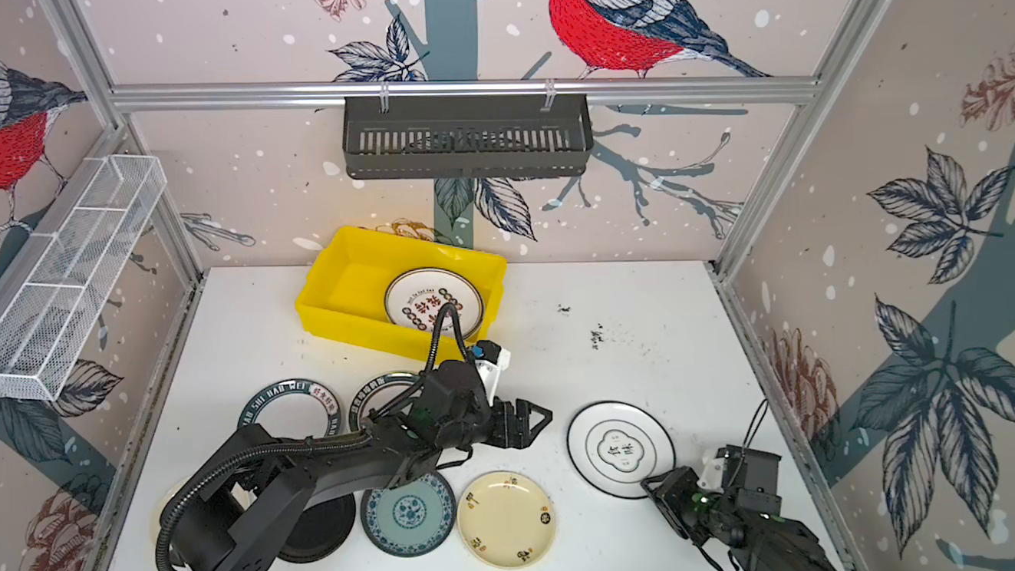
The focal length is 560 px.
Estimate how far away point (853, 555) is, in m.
0.893
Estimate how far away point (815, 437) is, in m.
1.000
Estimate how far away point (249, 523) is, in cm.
46.9
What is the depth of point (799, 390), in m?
1.034
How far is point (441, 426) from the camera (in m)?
0.695
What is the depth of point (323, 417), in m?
0.999
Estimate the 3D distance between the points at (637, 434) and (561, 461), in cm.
14.6
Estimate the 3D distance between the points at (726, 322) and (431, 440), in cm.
77.9
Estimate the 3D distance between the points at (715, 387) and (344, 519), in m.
0.720
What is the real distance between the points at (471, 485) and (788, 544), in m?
0.444
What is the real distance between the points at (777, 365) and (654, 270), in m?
0.307
